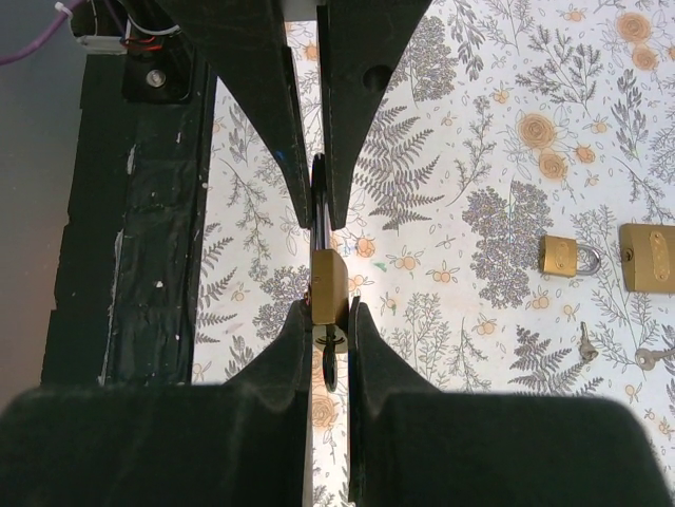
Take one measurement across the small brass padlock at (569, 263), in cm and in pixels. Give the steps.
Actual span: about 3.7 cm
Opposite edges: (567, 277), (573, 239)
Span in pixels = sqrt((573 - 567)^2 + (277 - 239)^2) = 38 px
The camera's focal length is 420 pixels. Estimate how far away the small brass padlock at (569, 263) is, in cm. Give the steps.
Depth = focal length * actual span / span in pixels = 420 * 3.7 / 38 = 40.9 cm
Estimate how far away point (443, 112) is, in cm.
43.1
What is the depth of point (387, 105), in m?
0.431
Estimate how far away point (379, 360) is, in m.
0.092
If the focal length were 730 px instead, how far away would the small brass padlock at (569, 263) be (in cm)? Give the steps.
Depth = focal length * actual span / span in pixels = 730 * 3.7 / 38 = 71.1 cm
